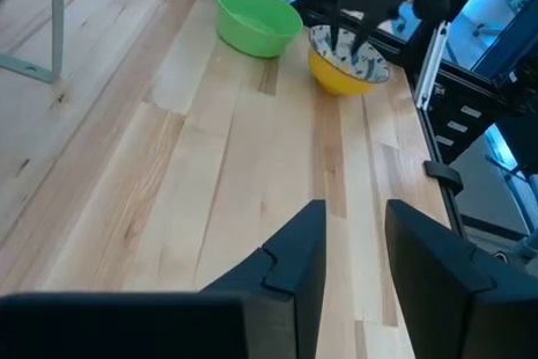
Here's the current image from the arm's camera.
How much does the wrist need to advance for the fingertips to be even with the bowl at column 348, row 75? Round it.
Around 0.39 m to go.
